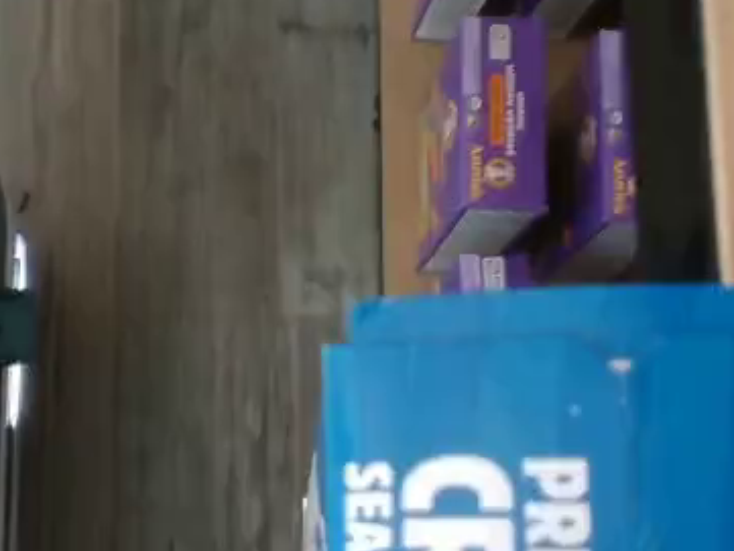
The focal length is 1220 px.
Between the spot at x=377, y=72 and the spot at x=222, y=234, how far is it? Measure in inches. 8.1in
The spot at x=377, y=72 — depth? Measure in inches. 43.4in
What's the camera depth reading for the spot at x=116, y=114? Measure in inches. 41.9in
I need to know: is the spot at x=330, y=222 over 100in from the camera? Write 1 for yes and 0 for no. 0
What's the depth of the spot at x=177, y=324 in this frame? Measure in inches. 40.5in
Please report the distance between the lens and the spot at x=362, y=261. Measure in inches. 41.8in
What's the z-distance of the spot at x=222, y=234 from the camera? Measure in inches. 41.4in
